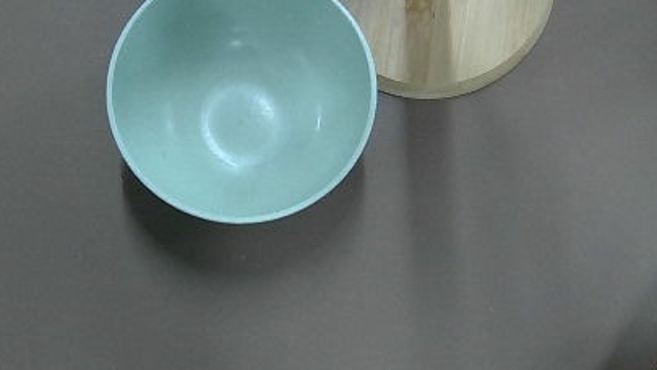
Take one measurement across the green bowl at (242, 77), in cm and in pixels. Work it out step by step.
True span ~ 13.4 cm
Edge pixels: (107, 93), (375, 93)
Span in pixels = 375 - 107 = 268 px
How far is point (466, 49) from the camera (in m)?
0.425
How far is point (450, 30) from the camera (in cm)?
42.6
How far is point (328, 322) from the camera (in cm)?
41.4
